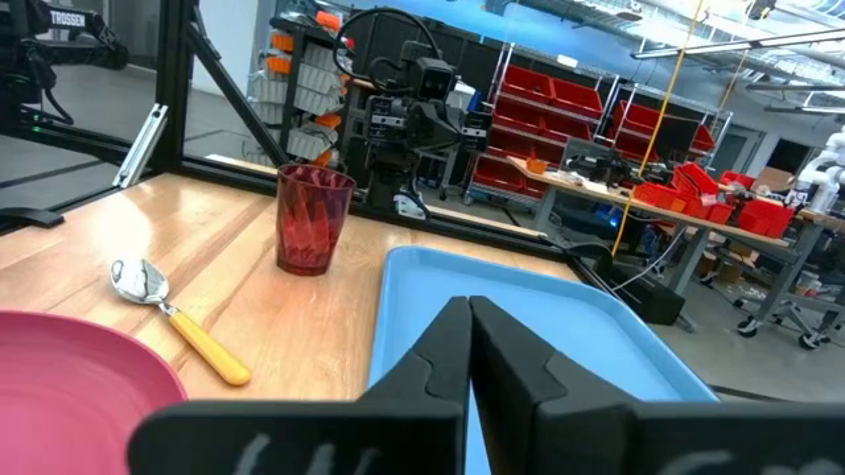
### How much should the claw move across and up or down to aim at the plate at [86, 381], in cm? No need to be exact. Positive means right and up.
(-23, -13)

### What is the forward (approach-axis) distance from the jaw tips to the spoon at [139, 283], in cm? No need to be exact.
24

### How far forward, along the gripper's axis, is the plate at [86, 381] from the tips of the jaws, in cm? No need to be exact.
13

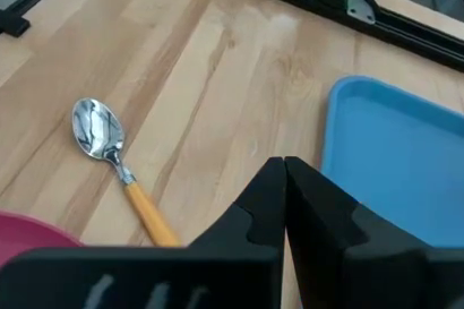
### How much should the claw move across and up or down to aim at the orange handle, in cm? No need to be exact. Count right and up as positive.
(-8, -15)

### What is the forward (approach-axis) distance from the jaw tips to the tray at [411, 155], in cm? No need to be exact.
30

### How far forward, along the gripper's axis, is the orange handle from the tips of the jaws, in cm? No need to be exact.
15

